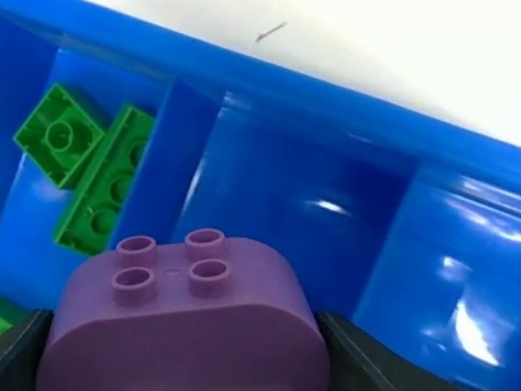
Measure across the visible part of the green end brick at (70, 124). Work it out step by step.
Real size ≈ 3.5 cm
Opposite edges: (39, 167), (89, 100)
Size in the image = sqrt((89 - 39)^2 + (167 - 100)^2) = 84 px
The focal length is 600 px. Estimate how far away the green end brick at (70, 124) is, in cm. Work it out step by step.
Distance = focal length * real size / size in the image = 600 * 3.5 / 84 = 25.0 cm
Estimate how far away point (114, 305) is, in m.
0.125
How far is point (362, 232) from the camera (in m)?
0.232
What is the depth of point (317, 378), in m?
0.099
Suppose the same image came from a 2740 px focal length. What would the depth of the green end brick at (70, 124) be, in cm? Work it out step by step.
Distance = focal length * real size / size in the image = 2740 * 3.5 / 84 = 114.2 cm
